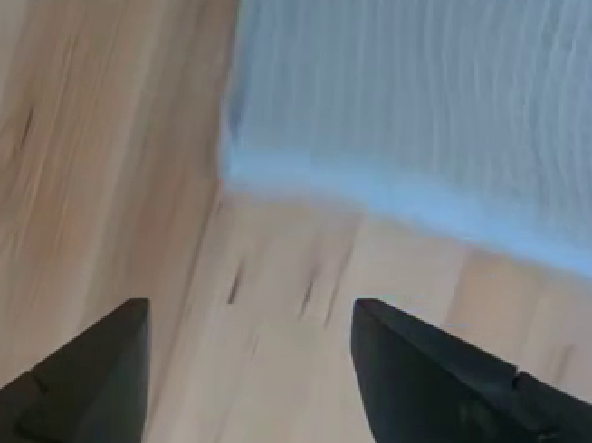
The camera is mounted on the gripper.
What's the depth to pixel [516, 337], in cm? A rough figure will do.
24 centimetres
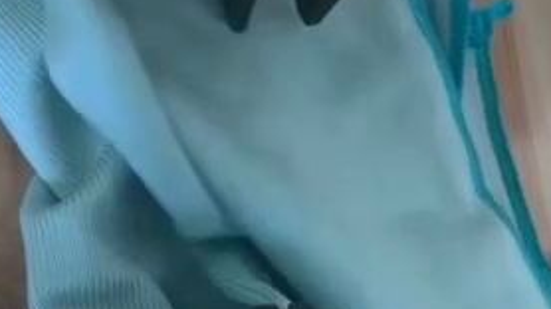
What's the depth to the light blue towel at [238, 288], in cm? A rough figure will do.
15 centimetres
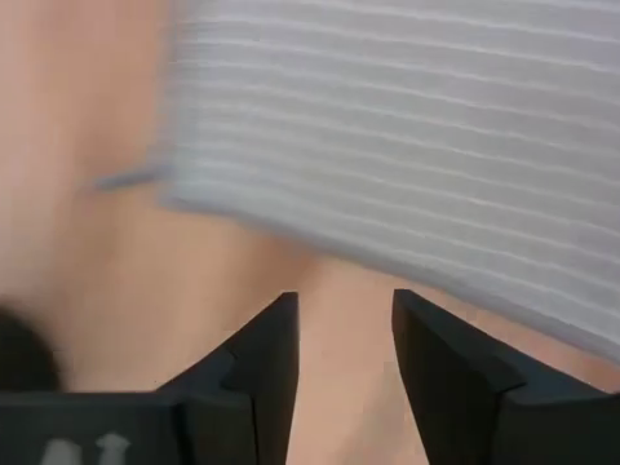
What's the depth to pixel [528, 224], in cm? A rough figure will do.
14 centimetres
